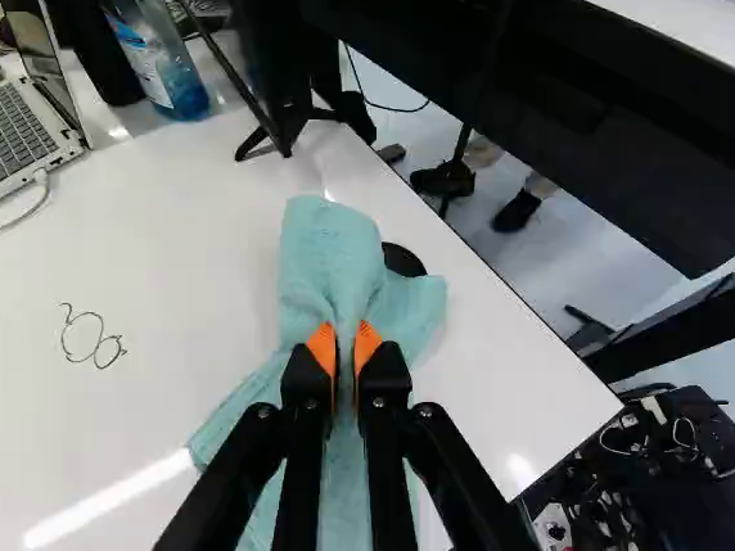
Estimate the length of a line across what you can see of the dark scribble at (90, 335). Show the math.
Physical size ~ 4.5 cm
Edge pixels: (81, 363), (98, 313)
Apparent size = sqrt((98 - 81)**2 + (363 - 313)**2) = 53 px
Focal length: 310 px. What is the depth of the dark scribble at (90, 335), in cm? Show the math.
Depth = focal length * physical size / apparent size = 310 * 4.5 / 53 = 26.3 cm
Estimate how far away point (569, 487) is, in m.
0.712
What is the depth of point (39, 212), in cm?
35.3
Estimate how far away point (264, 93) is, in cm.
27.5
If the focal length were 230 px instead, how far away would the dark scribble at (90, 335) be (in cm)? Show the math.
Depth = focal length * physical size / apparent size = 230 * 4.5 / 53 = 19.5 cm
